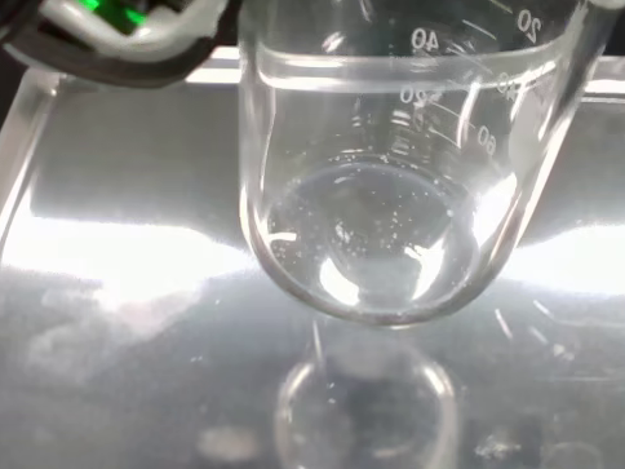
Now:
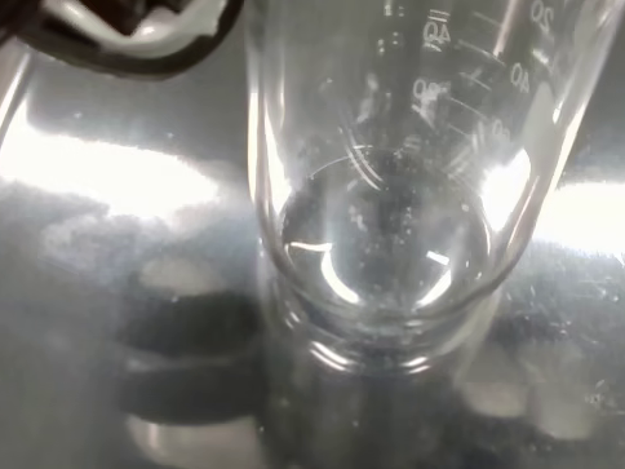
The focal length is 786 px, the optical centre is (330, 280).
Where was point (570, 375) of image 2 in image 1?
[465, 432]
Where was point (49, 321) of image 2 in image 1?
[36, 417]
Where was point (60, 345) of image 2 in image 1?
[44, 437]
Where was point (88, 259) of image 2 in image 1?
[66, 362]
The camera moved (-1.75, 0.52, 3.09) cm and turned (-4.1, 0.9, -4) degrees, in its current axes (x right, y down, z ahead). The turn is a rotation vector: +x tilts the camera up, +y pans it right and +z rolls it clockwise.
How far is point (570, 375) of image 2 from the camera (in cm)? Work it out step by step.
Match in image 1: (465, 432)
Lens distortion: small
Corrected for the turn = (465, 432) rotated by (4.1, -0.9, 4) degrees = (442, 383)
Disparity in x = 442 - 570 = -128 px
Pixels from centre = 442 - 330 = 112 px
Depth = (focal length × move right - pixels from centre × move ahead) / disparity = (786 × (-1.75) - 112 × 3.09) / (-128) = (-1375.5 - 346.08) / (-128) = -1721.58 / (-128) = 13.4 cm
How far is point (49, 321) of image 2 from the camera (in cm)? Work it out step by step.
Match in image 1: (36, 417)
Lens distortion: small
Corrected for the turn = (36, 417) rotated by (4.1, -0.9, 4) degrees = (18, 339)
Disparity in x = 18 - 49 = -31 px
Pixels from centre = 18 - 330 = -312 px
Depth = (focal length × move right - pixels from centre × move ahead) / disparity = (786 × (-1.75) - (-312) × 3.09) / (-31) = (-1375.5 - (-964.08)) / (-31) = -411.42 / (-31) = 13.3 cm
